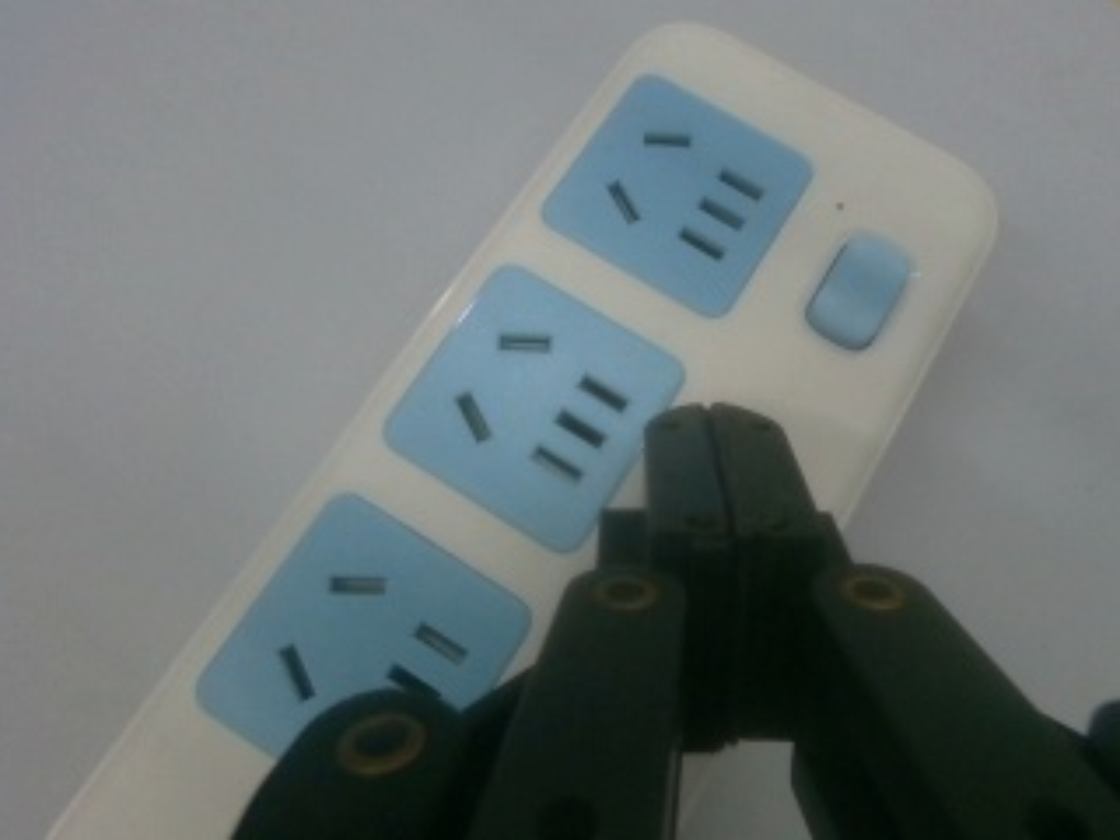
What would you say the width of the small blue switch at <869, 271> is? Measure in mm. 12 mm.
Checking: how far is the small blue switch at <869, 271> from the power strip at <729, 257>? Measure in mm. 23 mm.
